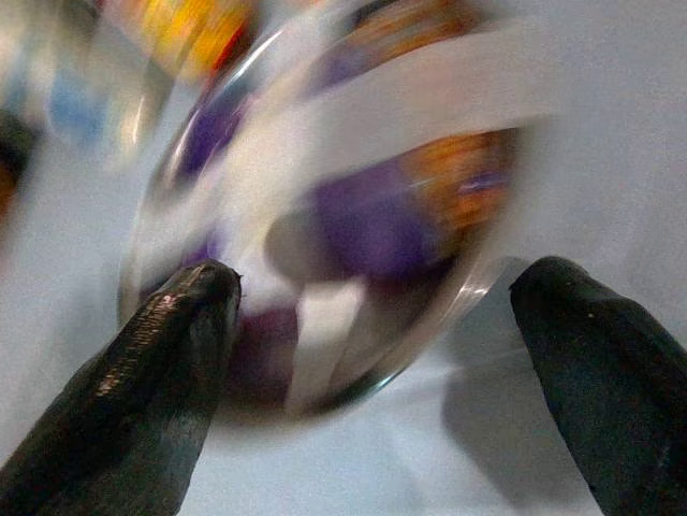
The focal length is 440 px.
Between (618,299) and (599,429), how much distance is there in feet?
0.07

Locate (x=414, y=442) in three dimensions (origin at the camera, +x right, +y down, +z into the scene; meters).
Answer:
(0.018, 0.046, 0.106)

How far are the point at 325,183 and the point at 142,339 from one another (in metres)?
0.07

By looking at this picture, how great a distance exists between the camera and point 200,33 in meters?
0.24

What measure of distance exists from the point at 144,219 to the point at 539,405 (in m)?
0.16

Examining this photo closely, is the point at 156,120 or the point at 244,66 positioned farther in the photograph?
the point at 156,120

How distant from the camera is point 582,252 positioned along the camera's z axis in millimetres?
99

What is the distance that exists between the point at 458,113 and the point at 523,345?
57mm

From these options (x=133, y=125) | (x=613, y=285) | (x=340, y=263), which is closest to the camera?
(x=613, y=285)

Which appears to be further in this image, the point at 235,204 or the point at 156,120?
the point at 156,120

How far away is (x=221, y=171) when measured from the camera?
0.15 m

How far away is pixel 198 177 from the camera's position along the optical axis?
0.17 m

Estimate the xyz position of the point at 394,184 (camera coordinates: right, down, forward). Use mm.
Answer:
(13, -17, 112)

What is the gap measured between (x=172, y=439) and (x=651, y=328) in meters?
0.07

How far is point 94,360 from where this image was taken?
64 mm

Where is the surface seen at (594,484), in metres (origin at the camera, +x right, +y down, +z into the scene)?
(0.042, 0.038, 0.072)

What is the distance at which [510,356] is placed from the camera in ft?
0.33

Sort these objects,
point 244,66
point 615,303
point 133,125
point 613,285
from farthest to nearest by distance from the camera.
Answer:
point 133,125 → point 244,66 → point 613,285 → point 615,303

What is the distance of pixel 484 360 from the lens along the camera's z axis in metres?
0.10

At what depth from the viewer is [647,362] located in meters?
0.06

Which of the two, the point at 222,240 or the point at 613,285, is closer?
the point at 613,285

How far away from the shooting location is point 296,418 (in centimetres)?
10.8
